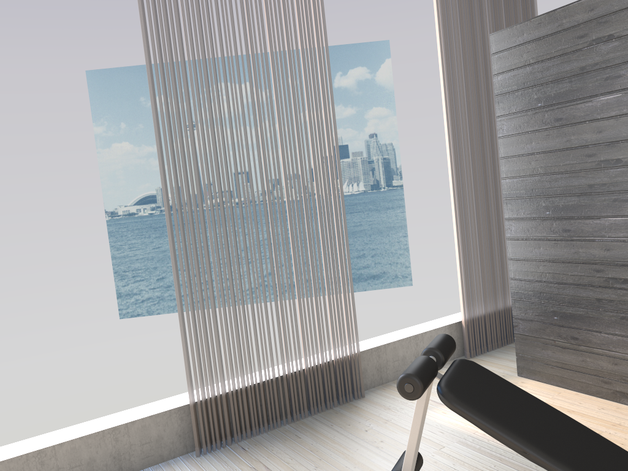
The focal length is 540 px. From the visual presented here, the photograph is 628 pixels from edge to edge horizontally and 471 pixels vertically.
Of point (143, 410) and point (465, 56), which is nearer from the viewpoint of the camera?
point (143, 410)

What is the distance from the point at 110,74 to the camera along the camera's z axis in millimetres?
31564

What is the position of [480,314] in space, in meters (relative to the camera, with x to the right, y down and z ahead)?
(1.22, 0.58, 3.98)

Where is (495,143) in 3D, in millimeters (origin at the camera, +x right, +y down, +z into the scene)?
(1349, -685, 4035)

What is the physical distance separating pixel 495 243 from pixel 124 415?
279 cm

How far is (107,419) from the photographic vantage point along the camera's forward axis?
9.14 ft

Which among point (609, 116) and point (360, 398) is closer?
point (609, 116)

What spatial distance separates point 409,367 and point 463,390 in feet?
0.58

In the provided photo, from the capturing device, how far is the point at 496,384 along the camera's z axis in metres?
1.75

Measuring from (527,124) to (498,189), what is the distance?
933 mm

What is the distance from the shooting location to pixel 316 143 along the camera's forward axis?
3203 millimetres

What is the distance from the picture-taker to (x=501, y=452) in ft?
8.35

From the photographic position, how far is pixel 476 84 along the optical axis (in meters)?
3.92

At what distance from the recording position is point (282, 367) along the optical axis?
310 centimetres

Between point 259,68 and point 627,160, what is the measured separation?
1967 mm

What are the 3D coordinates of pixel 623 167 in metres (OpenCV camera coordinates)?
(1.56, -0.35, 2.75)

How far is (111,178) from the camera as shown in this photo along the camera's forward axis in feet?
105

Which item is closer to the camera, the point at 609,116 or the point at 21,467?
the point at 21,467

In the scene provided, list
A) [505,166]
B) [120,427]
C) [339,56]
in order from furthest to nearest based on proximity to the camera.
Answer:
[339,56], [505,166], [120,427]

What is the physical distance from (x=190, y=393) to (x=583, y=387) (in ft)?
7.18

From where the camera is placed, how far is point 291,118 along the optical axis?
3.11m

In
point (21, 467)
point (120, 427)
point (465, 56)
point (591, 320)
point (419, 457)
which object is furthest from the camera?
point (465, 56)

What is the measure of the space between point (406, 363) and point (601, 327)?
1.24m
